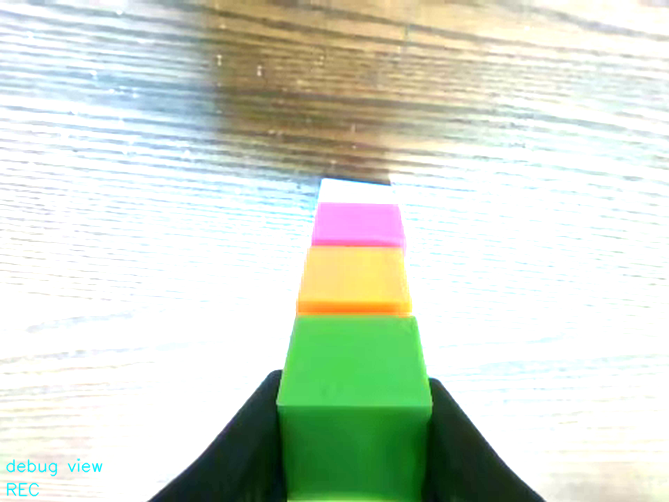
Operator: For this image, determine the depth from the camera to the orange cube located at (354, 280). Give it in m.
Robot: 0.105 metres
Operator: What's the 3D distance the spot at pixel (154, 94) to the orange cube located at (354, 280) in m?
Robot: 0.105 metres
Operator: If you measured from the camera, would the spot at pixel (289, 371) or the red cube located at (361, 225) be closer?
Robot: The spot at pixel (289, 371)
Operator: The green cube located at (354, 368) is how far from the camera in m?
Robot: 0.080 metres
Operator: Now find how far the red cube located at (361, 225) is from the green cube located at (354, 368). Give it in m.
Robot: 0.054 metres
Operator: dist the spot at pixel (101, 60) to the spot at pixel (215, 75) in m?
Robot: 0.038 metres
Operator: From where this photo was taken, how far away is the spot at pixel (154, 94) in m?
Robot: 0.159 metres
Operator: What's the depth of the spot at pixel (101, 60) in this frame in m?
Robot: 0.154 metres
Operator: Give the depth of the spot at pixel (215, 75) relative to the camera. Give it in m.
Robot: 0.155 metres
